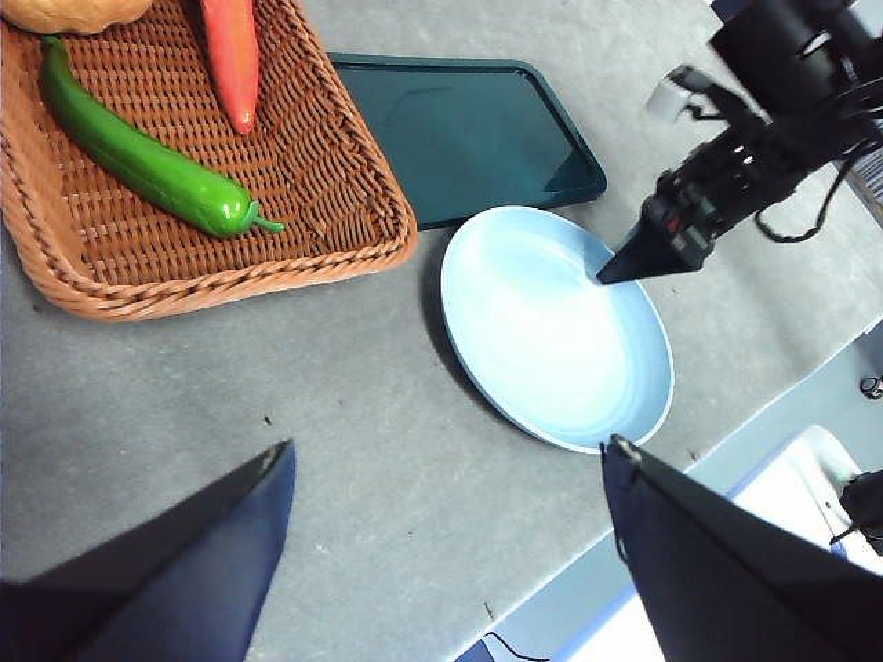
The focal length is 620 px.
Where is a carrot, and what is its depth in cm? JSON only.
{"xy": [232, 58], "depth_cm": 39.3}
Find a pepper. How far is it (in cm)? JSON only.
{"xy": [140, 155], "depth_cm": 32.8}
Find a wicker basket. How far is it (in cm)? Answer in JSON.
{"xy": [319, 235], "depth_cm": 39.0}
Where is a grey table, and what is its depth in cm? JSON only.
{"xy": [346, 415], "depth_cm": 35.8}
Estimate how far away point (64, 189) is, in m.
0.326
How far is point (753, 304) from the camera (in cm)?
62.7
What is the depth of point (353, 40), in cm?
52.1
